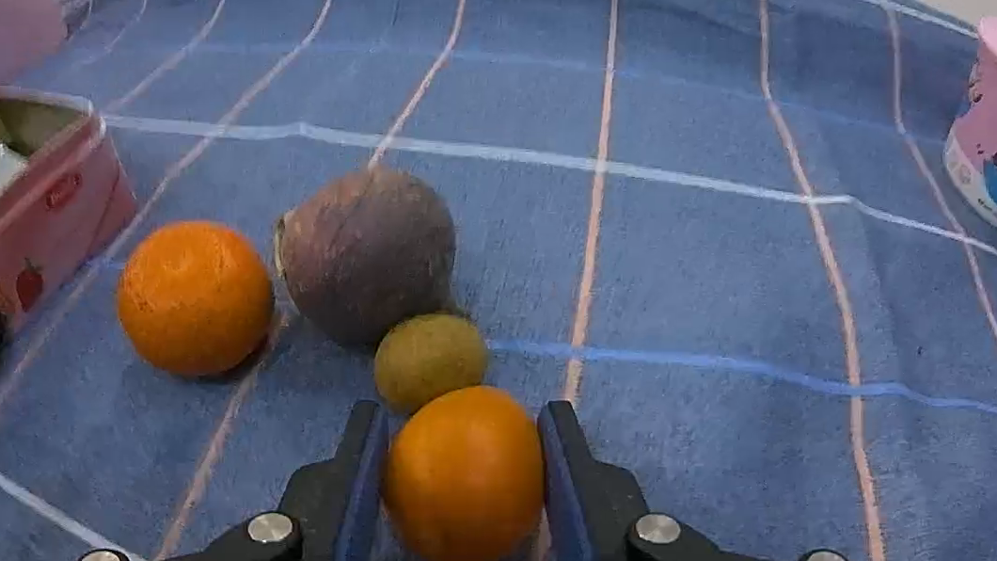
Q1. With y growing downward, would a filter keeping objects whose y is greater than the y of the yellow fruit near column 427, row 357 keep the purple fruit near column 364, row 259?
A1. no

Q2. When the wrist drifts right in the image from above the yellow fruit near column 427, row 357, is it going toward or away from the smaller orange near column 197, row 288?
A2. away from

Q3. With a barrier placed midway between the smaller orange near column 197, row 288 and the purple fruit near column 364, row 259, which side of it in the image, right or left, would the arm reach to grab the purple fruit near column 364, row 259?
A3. right

